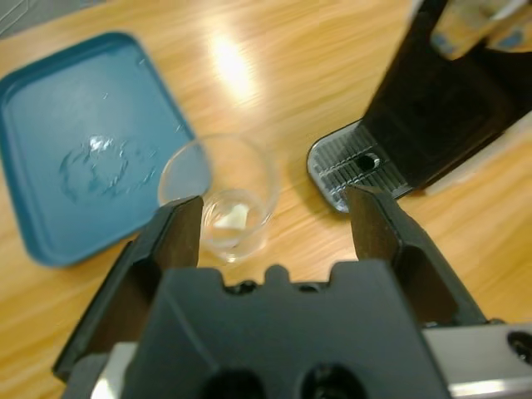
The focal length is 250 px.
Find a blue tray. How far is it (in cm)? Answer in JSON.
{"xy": [93, 126], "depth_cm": 24.9}
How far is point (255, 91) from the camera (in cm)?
27.5
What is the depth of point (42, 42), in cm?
28.5
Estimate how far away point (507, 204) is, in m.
0.246
